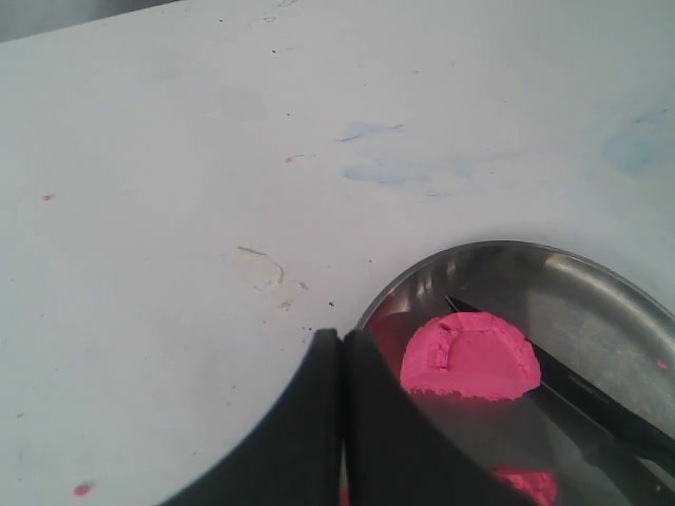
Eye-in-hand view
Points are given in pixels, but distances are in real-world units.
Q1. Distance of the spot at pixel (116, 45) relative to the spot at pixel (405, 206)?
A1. 236 mm

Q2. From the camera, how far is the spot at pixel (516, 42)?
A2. 482 mm

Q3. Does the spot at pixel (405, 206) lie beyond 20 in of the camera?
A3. no

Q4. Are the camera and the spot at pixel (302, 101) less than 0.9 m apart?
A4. yes

